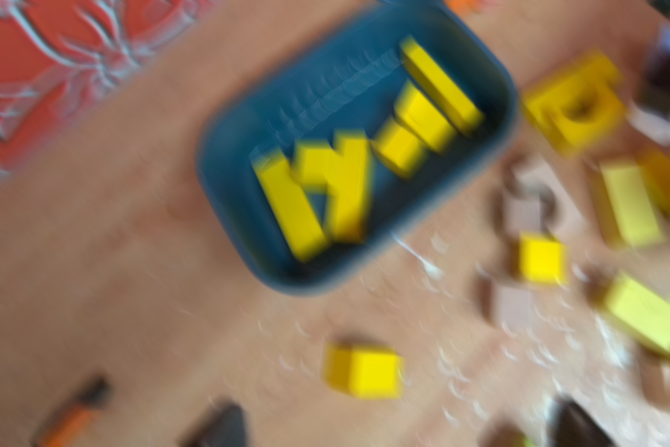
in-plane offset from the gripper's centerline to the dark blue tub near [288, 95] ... 9.5 cm left, 0.1 cm up
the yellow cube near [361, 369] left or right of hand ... left
